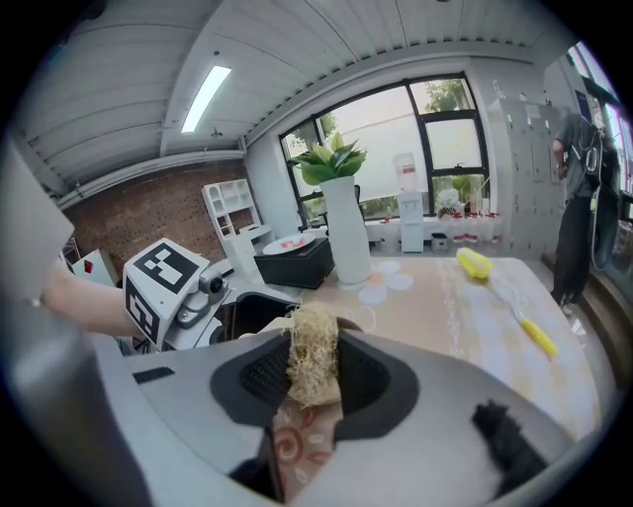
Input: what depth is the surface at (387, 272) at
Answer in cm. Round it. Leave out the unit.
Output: 35
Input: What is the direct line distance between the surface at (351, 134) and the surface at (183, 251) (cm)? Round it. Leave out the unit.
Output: 294
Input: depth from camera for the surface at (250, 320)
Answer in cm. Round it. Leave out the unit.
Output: 19
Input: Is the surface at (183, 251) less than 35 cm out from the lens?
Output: Yes.
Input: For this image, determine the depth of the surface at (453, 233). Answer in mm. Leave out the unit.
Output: 1638
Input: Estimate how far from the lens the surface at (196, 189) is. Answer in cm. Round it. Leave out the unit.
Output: 230
